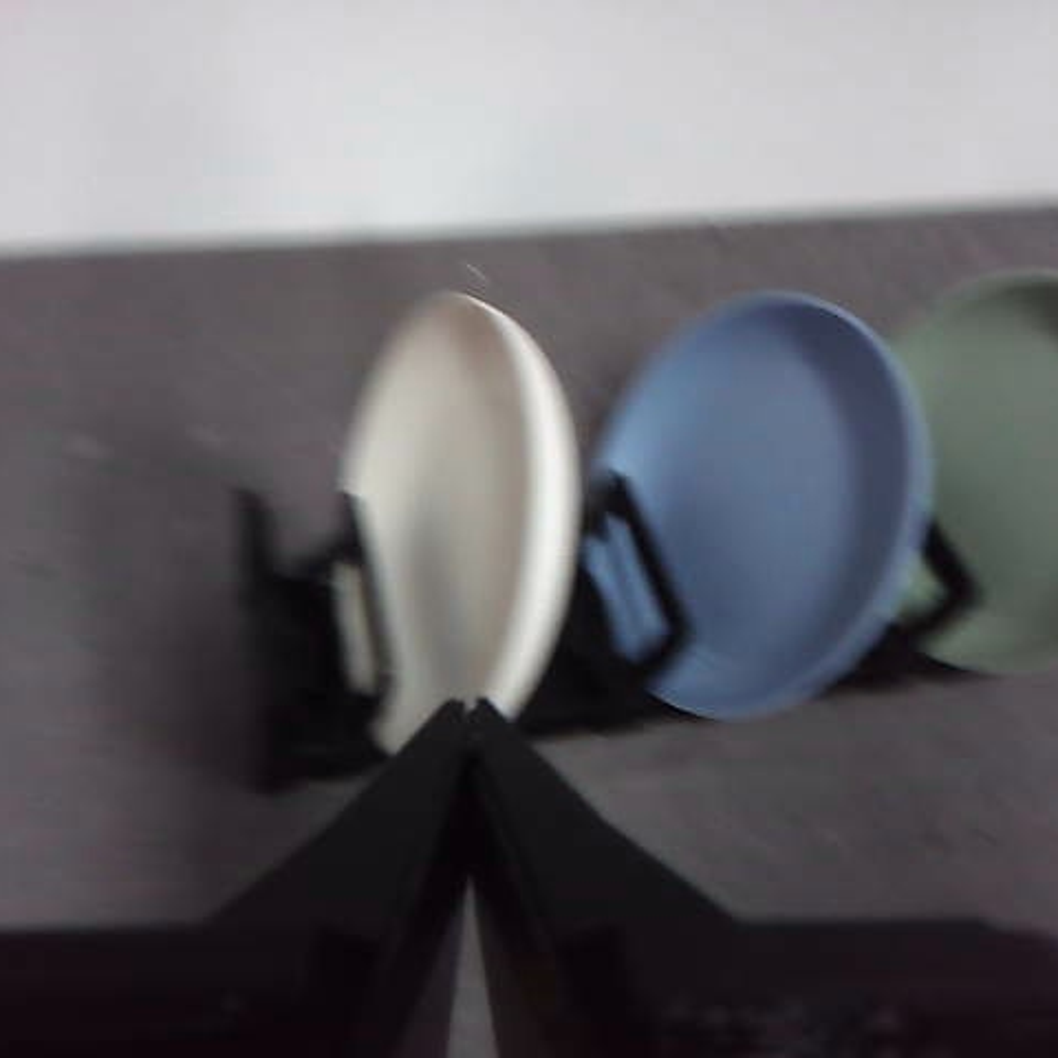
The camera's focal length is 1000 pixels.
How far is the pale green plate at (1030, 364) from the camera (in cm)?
49.5
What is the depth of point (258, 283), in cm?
70.5
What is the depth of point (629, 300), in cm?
74.3
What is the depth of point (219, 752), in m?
0.472
